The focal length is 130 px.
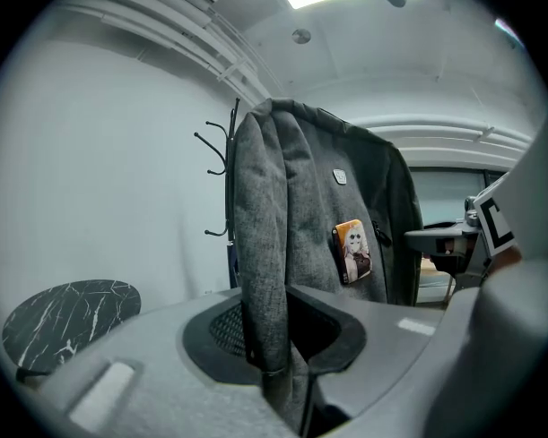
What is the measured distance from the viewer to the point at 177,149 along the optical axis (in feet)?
3.274

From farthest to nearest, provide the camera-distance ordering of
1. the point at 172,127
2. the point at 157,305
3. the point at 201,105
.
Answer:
the point at 201,105, the point at 172,127, the point at 157,305

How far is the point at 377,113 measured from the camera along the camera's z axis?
1203 mm

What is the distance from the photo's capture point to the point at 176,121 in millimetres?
942

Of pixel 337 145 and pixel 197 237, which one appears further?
pixel 197 237

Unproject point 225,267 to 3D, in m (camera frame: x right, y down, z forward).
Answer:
(-0.578, 0.580, 1.511)

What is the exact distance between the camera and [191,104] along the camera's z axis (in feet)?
3.392

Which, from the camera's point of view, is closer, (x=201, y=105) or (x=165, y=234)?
(x=165, y=234)

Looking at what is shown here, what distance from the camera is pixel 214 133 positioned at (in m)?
1.344

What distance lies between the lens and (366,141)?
0.588ft

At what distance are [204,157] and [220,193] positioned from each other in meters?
0.428

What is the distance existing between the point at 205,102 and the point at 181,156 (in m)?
0.782

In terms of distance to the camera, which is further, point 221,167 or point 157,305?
point 221,167

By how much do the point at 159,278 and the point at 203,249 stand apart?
1.633 ft

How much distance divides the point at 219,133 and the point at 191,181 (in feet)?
2.369

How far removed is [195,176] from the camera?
46.66 inches

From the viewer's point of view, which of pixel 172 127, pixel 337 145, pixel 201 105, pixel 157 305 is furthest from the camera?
pixel 201 105

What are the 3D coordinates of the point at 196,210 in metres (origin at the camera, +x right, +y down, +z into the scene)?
(-0.754, -0.081, 1.217)

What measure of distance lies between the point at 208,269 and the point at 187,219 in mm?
578

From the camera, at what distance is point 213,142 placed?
1.349 metres

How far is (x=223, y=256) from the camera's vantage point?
4.919 ft

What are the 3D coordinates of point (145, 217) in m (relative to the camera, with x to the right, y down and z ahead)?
(-0.990, -0.017, 0.810)

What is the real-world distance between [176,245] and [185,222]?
0.226 m
